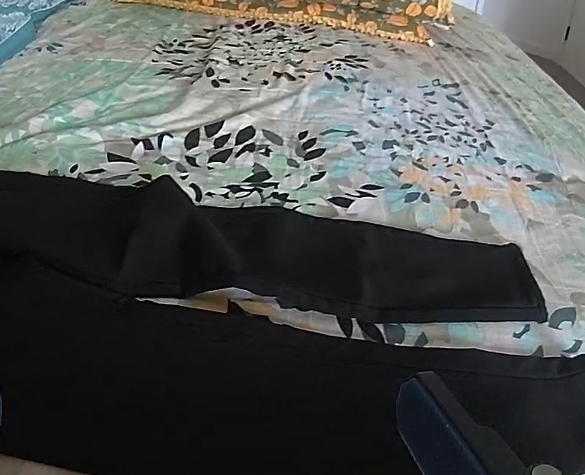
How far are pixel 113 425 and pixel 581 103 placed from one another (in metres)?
2.940

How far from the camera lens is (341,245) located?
0.532 metres

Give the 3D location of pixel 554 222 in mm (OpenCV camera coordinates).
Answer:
(394, -22, 621)

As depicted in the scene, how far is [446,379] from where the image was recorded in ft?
1.323

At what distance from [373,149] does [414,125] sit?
0.132 m

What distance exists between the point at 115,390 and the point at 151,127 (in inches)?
18.86

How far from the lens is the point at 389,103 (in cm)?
83.7

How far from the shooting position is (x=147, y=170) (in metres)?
0.631

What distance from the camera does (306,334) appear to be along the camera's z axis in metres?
0.430

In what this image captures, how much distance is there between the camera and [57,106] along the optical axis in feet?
2.387

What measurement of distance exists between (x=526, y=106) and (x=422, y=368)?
0.753m

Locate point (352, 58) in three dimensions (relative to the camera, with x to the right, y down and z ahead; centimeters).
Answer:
(14.7, -39.7, 100.1)

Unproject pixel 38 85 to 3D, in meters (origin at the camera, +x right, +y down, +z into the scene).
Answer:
(-0.500, -0.314, 0.810)

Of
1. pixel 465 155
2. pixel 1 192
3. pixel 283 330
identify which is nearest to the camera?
pixel 283 330

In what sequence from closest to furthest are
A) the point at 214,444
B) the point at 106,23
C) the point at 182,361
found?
the point at 214,444
the point at 182,361
the point at 106,23

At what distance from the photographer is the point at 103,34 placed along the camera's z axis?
106.7 centimetres

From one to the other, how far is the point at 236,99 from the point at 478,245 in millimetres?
480

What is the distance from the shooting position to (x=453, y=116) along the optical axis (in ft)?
2.712

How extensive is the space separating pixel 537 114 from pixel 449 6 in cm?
40.4

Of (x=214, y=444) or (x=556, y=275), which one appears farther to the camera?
(x=556, y=275)

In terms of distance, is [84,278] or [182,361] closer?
[182,361]

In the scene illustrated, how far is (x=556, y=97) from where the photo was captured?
1002mm

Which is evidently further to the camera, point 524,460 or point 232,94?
point 232,94
